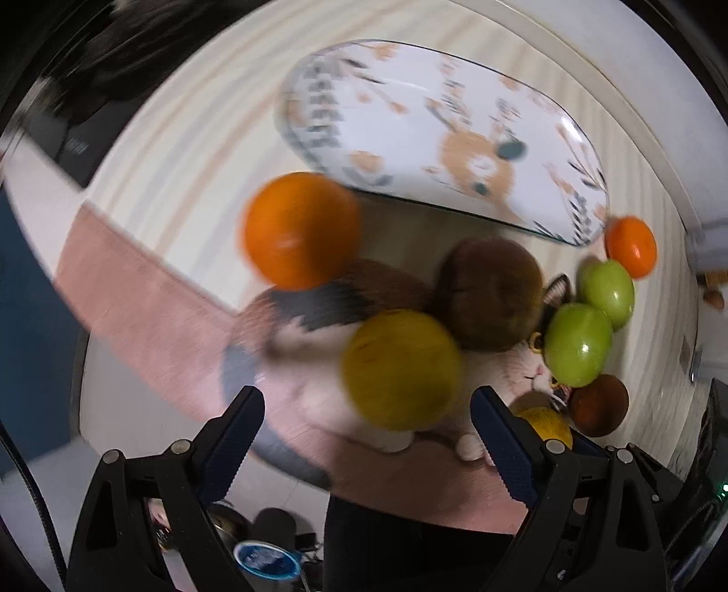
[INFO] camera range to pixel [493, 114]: 176 mm
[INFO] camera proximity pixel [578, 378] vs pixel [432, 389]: pixel [432, 389]
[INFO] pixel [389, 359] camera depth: 123 mm
